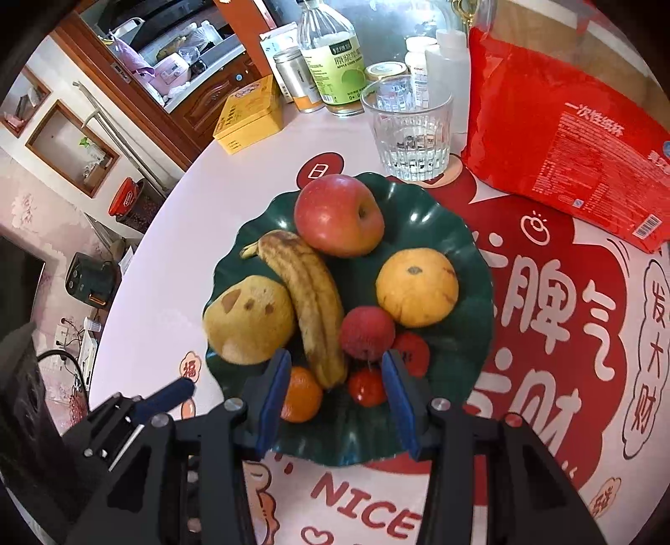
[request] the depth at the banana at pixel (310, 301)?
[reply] 17.6 cm
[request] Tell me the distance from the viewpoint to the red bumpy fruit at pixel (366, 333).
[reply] 15.3 cm
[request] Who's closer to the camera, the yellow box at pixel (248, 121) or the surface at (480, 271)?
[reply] the surface at (480, 271)
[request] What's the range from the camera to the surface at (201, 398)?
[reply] 22.4 cm
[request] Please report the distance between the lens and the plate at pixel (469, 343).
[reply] 15.4 cm
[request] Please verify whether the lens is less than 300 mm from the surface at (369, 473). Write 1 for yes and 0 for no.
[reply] 1
